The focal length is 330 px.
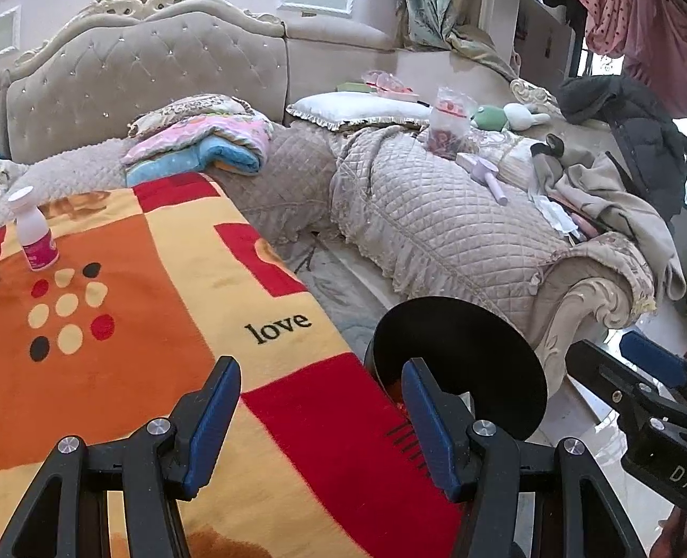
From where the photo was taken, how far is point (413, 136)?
4.412 feet

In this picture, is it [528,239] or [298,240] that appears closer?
[528,239]

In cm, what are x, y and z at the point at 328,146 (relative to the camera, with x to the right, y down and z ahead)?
(-5.6, -54.2, 126.0)

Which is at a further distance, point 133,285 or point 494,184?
point 494,184

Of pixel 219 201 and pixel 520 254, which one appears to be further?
pixel 520 254

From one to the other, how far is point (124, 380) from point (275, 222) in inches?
40.17

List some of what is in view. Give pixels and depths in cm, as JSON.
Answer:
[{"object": "pink label", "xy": [41, 255], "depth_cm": 28.0}]

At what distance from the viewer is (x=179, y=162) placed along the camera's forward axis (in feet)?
2.839

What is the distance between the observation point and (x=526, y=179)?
962 millimetres

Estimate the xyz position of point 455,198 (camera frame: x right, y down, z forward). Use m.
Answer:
(0.313, -0.222, 0.854)

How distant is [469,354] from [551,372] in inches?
16.84

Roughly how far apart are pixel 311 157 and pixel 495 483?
121.3cm

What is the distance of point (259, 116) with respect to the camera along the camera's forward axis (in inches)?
41.79

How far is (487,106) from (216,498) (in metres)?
1.491

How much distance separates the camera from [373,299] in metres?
1.105

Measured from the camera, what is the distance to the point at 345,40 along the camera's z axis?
154.0 cm

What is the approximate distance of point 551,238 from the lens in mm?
754

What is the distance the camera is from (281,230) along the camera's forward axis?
1.222 metres
